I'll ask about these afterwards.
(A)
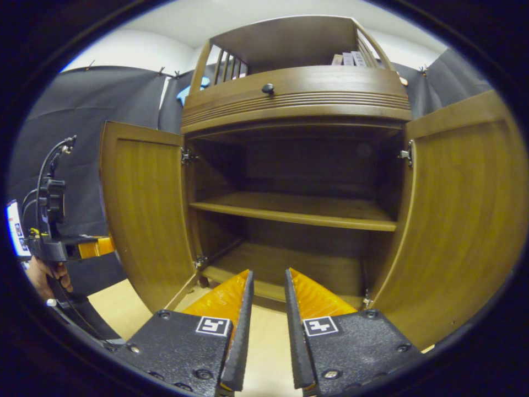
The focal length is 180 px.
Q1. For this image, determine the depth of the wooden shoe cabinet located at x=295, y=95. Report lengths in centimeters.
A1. 29.4cm

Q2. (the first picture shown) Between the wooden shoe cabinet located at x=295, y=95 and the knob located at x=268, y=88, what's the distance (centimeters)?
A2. 5.8cm

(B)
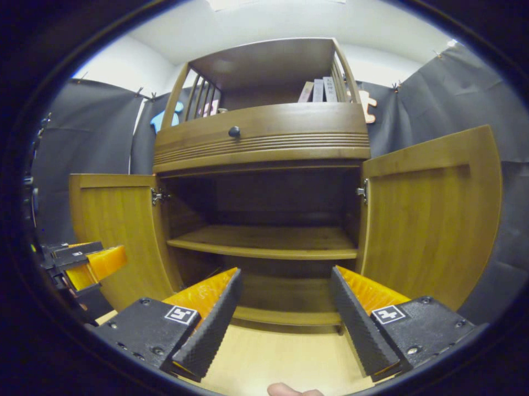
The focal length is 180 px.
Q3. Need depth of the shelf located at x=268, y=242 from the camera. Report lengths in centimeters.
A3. 46.9cm

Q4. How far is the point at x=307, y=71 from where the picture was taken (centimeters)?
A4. 57.7cm

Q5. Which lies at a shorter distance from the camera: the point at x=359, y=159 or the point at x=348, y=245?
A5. the point at x=359, y=159

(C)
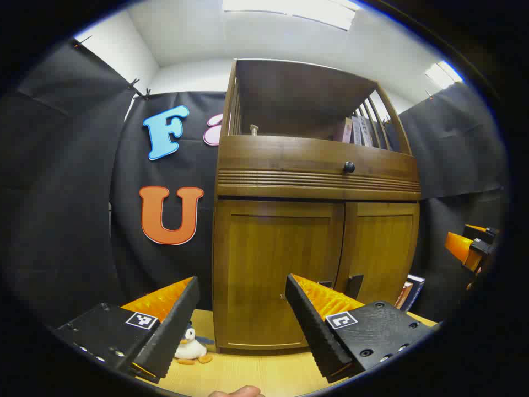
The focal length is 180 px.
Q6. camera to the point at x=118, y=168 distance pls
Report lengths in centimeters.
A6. 56.6cm

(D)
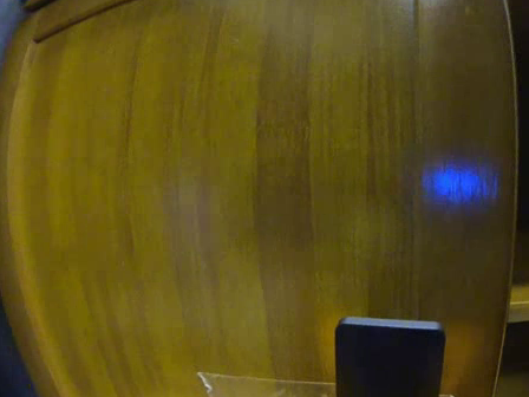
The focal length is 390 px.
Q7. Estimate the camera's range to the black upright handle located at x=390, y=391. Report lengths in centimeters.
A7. 9.3cm

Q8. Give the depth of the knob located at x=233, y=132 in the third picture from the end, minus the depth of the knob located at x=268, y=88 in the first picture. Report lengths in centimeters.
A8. 5.4cm

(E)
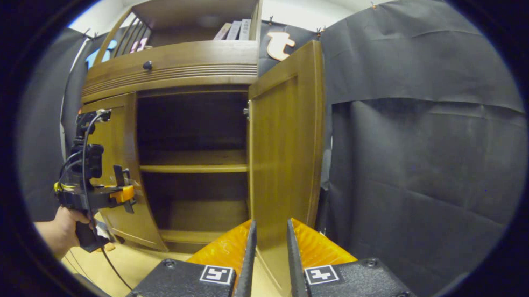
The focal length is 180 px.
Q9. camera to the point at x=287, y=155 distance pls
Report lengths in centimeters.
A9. 21.5cm

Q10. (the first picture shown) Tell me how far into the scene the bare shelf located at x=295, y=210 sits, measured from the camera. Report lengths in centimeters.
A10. 42.8cm

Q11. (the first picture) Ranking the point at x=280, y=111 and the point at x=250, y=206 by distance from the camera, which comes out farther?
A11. the point at x=250, y=206

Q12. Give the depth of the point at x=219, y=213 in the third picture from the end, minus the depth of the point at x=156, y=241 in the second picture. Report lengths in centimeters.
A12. -10.7cm

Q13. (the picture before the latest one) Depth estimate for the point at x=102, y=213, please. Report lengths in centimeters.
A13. 16.1cm

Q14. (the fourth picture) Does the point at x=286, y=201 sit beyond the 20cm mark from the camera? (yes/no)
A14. no

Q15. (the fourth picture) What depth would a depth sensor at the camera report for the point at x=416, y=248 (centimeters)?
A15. 12.5cm

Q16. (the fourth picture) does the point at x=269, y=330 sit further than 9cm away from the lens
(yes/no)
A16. yes

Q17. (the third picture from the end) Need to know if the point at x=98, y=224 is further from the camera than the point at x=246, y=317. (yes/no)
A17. yes

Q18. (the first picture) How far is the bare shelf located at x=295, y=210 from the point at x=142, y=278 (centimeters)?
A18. 43.8cm

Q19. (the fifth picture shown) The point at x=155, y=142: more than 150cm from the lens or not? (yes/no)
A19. no

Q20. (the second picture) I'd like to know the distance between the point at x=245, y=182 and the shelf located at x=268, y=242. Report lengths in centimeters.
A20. 37.5cm

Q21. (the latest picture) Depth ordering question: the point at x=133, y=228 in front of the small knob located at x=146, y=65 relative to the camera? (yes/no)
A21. no

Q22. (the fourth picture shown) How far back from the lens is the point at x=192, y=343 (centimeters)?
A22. 15.7cm

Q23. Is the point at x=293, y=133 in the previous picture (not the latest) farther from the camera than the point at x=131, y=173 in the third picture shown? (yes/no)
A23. no

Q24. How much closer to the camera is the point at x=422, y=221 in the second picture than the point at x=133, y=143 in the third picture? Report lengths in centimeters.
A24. 47.0cm

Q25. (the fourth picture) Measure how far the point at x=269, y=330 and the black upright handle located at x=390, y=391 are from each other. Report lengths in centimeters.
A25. 6.3cm

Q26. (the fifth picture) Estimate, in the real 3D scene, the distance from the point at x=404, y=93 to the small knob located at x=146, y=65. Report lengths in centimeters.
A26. 88.8cm

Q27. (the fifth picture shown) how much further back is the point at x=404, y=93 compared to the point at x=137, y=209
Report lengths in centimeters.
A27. 13.3cm

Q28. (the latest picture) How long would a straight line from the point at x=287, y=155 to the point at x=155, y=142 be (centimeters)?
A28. 71.6cm

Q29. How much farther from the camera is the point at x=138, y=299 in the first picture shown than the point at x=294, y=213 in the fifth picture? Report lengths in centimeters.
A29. 25.2cm

